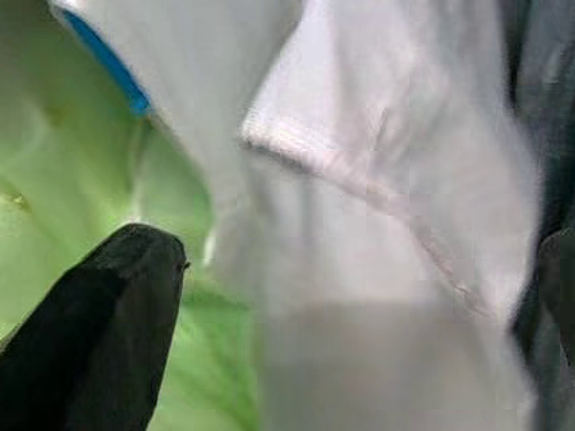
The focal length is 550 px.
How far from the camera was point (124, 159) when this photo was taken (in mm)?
315

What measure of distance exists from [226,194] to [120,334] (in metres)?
0.19

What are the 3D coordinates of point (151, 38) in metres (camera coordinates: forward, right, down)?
(0.206, -0.050, -0.066)

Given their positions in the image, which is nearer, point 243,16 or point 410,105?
point 410,105

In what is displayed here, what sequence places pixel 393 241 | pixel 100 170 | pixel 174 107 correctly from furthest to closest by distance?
pixel 100 170, pixel 174 107, pixel 393 241

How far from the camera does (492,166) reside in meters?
0.19

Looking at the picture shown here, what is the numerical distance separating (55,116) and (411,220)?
0.668ft

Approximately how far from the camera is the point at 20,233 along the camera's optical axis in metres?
0.27

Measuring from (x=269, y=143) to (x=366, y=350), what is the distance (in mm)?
64

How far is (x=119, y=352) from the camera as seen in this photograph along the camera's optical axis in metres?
0.07

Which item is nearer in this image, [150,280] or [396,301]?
[150,280]

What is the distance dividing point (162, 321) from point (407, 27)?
0.350 feet

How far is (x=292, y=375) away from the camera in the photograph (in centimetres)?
17.5

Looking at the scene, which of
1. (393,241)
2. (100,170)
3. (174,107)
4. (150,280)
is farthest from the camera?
(100,170)

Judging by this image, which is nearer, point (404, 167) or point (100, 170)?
point (404, 167)

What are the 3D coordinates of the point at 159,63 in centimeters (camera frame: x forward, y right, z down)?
(21.0, -4.8, -5.8)

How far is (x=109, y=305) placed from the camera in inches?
2.77

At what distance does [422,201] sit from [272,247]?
45mm

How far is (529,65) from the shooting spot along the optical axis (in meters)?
0.28

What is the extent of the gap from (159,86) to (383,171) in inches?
4.26

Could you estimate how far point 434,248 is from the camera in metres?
0.16

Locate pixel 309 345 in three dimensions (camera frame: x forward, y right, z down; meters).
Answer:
(0.162, 0.007, 0.039)

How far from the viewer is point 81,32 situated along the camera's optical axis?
0.19 meters
